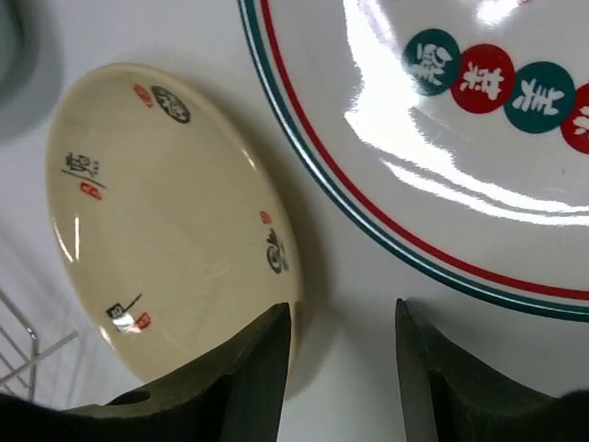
Q: Am I to the right of the cream plate at pixel column 171, row 227, meaning I should slide left? Format: JSON
A: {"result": true}
Q: Within 3 cm, is the end effector aimed at the white plate at pixel column 514, row 129? Format: JSON
A: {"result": false}
Q: I need the approach-axis distance from the fingertips to the cream plate at pixel column 171, row 227. Report lengths in centimetres. A rough figure will do. Format: JSON
A: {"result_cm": 6}
